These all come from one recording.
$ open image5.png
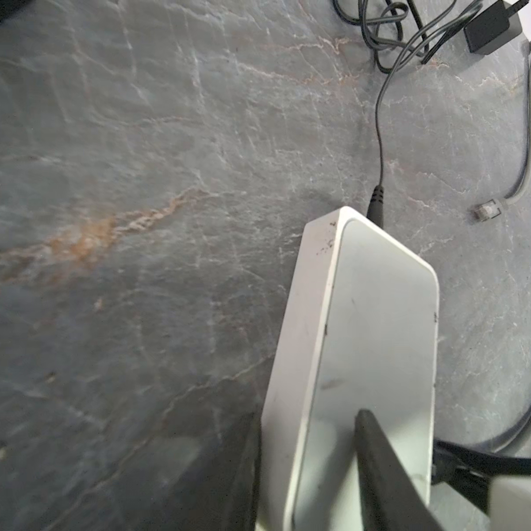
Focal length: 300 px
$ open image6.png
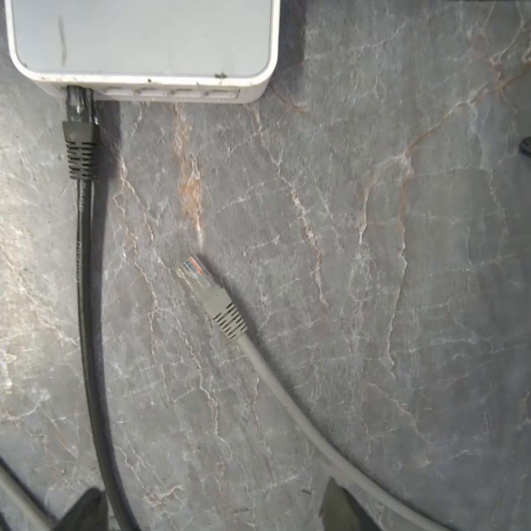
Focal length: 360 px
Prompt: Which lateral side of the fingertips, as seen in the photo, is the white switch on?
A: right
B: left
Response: B

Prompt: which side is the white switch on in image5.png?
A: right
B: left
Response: A

